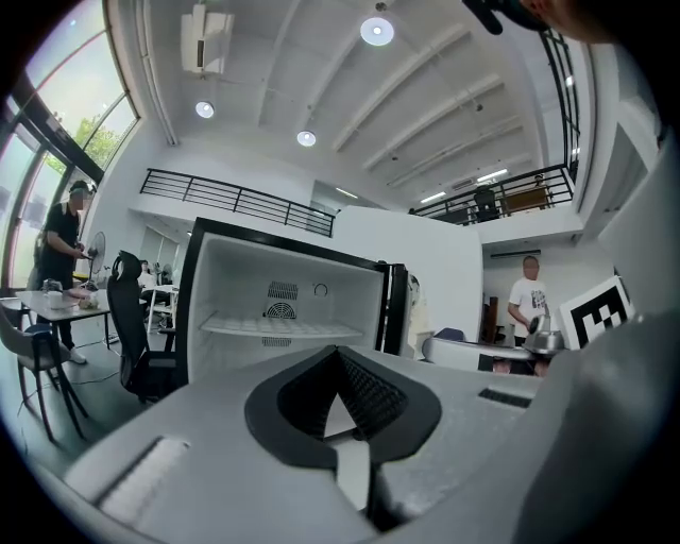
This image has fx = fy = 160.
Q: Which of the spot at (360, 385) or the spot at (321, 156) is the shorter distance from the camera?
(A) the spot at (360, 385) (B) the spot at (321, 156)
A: (A) the spot at (360, 385)
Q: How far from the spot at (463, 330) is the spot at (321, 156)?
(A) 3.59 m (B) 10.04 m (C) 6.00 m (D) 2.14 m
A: (C) 6.00 m
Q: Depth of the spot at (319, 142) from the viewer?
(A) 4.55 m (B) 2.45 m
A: (A) 4.55 m
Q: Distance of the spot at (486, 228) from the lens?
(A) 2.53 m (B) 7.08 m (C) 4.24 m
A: (A) 2.53 m
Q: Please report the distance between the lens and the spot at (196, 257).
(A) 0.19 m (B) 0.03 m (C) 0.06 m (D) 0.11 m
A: (A) 0.19 m
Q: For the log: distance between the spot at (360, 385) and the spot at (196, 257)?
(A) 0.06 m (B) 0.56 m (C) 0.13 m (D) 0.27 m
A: (D) 0.27 m
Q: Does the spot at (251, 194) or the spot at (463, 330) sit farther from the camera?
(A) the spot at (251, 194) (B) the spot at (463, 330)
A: (A) the spot at (251, 194)
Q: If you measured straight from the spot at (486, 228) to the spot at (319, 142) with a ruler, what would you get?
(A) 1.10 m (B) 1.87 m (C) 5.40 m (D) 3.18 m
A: (C) 5.40 m
